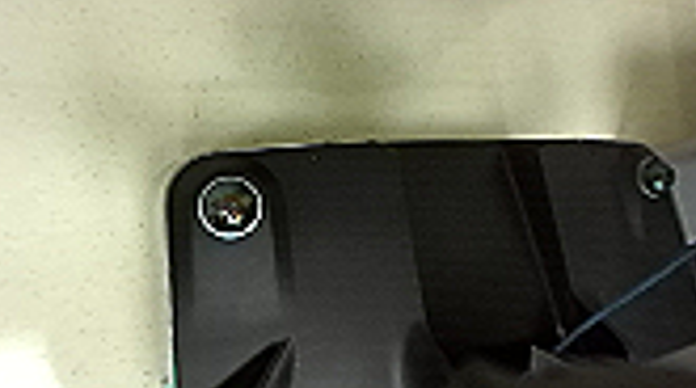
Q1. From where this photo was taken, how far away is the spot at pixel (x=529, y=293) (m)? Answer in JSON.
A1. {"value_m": 0.454}

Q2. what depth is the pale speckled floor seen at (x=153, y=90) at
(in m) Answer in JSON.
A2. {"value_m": 0.591}

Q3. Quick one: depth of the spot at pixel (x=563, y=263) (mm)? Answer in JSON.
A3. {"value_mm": 448}

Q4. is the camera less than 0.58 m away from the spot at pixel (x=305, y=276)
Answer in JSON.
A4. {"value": true}

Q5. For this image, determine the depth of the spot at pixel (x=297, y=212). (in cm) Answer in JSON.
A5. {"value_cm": 36.0}

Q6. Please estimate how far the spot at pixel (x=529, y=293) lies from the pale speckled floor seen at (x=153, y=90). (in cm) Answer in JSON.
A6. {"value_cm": 60.0}

